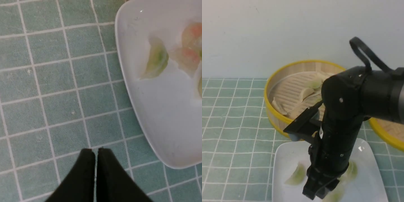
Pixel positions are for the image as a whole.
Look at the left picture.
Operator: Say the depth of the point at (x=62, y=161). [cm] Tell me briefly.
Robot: The point at (x=62, y=161) sits 31.5 cm from the camera.
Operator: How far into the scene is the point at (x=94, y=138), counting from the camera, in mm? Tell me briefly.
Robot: The depth of the point at (x=94, y=138) is 330 mm.
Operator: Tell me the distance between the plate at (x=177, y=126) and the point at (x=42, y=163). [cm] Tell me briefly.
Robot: The distance of the plate at (x=177, y=126) from the point at (x=42, y=163) is about 19.0 cm.
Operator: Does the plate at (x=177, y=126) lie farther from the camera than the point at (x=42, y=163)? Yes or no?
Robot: yes
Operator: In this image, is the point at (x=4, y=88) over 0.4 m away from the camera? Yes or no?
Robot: no
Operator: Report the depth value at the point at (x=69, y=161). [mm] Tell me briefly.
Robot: The camera sees the point at (x=69, y=161) at a depth of 318 mm.
